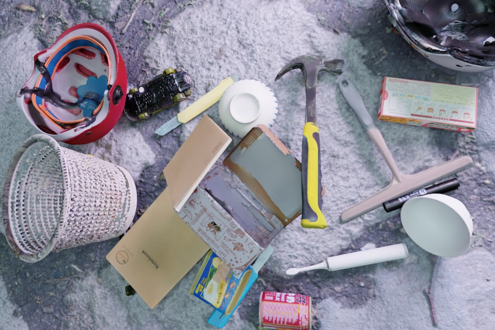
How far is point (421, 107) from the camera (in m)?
0.775
